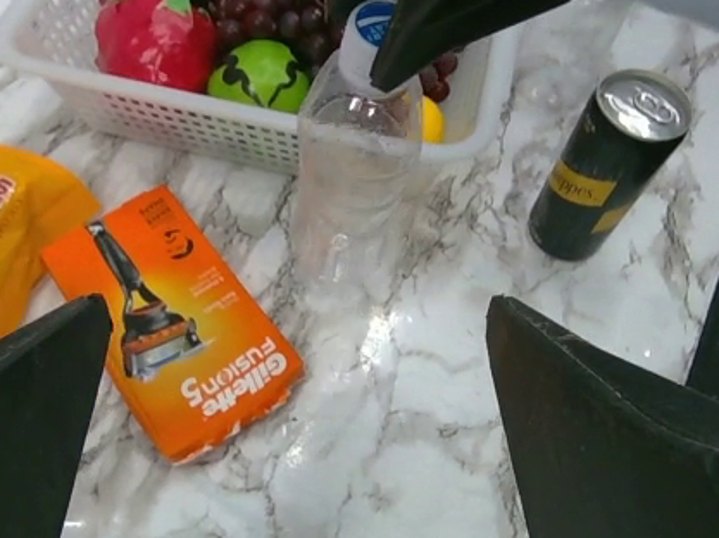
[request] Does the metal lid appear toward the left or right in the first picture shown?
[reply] right
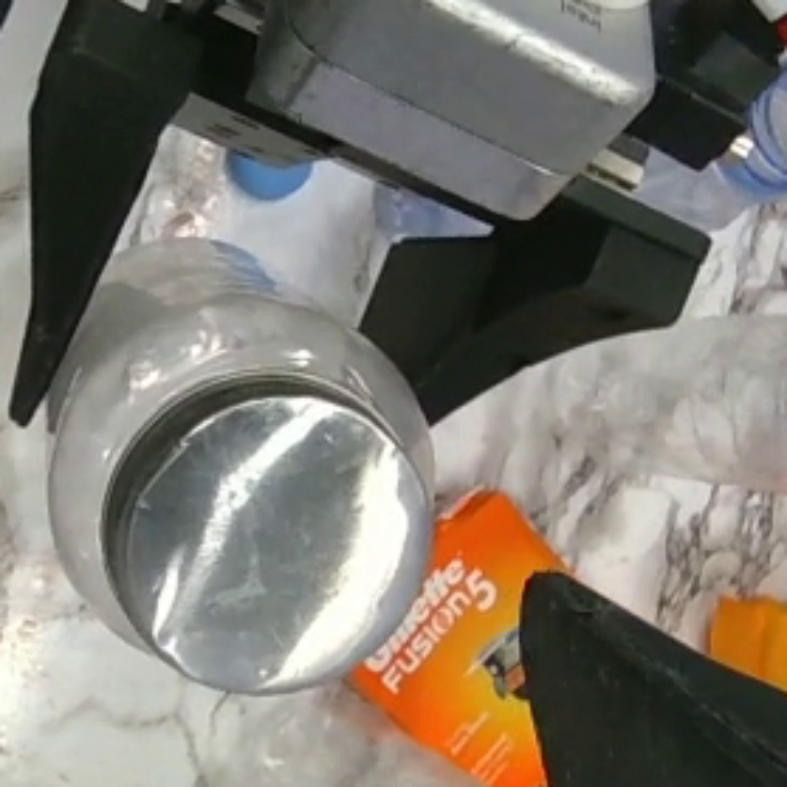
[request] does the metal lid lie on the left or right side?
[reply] left
